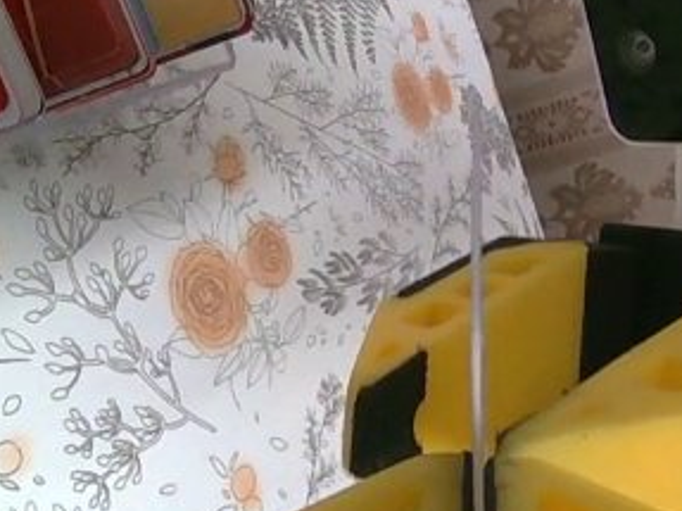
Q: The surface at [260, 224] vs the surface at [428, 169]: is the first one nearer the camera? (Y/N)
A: Y
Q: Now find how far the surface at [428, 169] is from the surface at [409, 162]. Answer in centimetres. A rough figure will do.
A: 2cm
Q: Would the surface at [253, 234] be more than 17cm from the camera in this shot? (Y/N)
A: Y
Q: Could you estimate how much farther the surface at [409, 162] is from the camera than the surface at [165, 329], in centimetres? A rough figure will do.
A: 18cm
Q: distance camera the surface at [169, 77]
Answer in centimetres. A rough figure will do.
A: 35cm
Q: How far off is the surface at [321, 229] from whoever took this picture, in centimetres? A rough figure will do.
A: 41cm
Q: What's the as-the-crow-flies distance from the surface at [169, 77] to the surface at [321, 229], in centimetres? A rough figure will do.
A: 10cm
